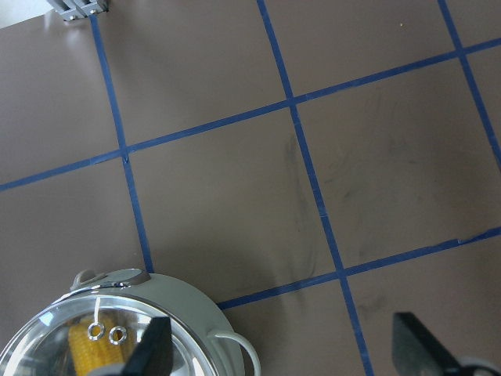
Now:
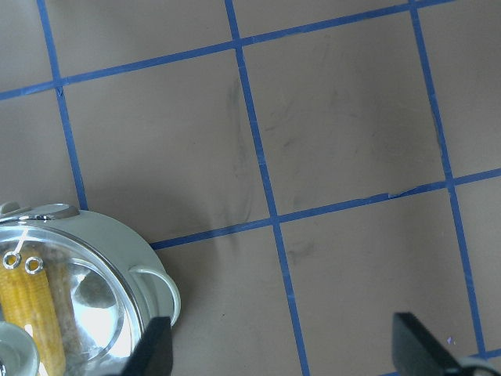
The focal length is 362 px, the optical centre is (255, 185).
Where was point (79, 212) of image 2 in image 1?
[150, 276]
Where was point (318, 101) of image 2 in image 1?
[375, 151]
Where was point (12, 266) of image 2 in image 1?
[96, 337]
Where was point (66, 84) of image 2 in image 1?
[131, 152]
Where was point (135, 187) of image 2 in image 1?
[199, 247]
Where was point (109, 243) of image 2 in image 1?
[182, 307]
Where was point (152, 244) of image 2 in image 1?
[218, 304]
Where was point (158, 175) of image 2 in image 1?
[221, 234]
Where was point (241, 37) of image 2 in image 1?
[294, 95]
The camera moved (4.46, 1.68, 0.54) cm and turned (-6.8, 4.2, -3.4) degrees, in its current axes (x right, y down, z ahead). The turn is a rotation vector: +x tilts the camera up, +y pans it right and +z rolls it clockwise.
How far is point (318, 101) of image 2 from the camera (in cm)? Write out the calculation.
Same point in image 1: (375, 151)
Lens distortion: small
Corrected for the turn = (375, 151) rotated by (6.8, -4.2, 3.4) degrees = (351, 115)
Parallax in x = 351 − 318 = 33 px
Pixels from centre = 351 − 255 = 96 px
Depth = (focal length × move right − pixels from centre × move ahead) ÷ parallax = (362 × 4.46 − 96 × 0.54) ÷ 33 = (1614.52 − 51.84) ÷ 33 = 1562.68 ÷ 33 = 47.4 cm
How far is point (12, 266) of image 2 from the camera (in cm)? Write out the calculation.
Same point in image 1: (96, 337)
Lens distortion: small
Corrected for the turn = (96, 337) rotated by (6.8, -4.2, 3.4) degrees = (63, 283)
Parallax in x = 63 − 12 = 51 px
Pixels from centre = 63 − 255 = -192 px
Depth = (focal length × move right − pixels from centre × move ahead) ÷ parallax = (362 × 4.46 − (-192) × 0.54) ÷ 51 = (1614.52 − (-103.68)) ÷ 51 = 1718.2 ÷ 51 = 33.7 cm
